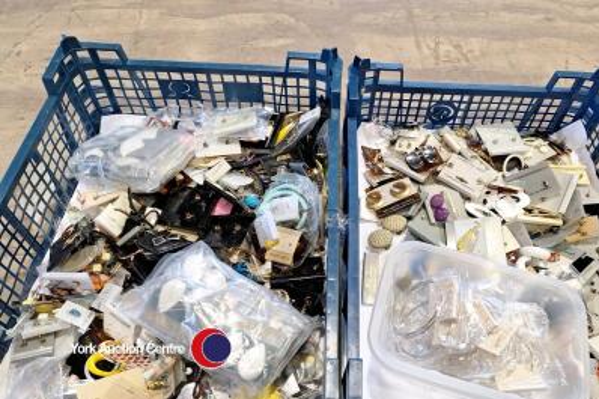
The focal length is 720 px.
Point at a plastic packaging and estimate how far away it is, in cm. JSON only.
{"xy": [223, 309], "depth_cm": 79.3}
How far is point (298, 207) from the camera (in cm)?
87.5
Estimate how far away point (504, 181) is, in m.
0.947
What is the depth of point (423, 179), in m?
0.941
